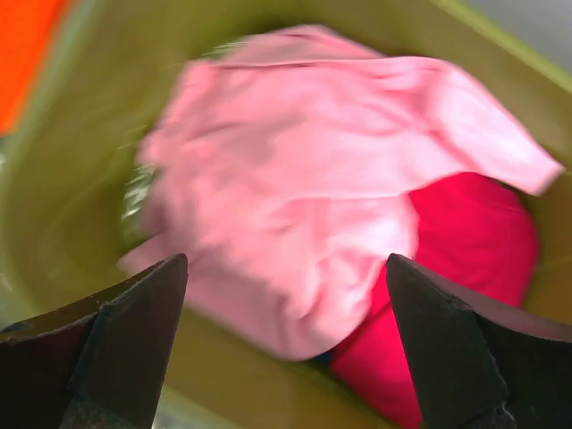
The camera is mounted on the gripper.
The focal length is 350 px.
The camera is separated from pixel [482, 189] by 29.0 cm.
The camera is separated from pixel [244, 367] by 26.4 cm.
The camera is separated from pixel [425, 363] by 10.9 cm.
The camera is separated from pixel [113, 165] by 28.6 cm.
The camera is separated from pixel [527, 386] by 6.3 cm.
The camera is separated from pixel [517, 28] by 21.4 cm.
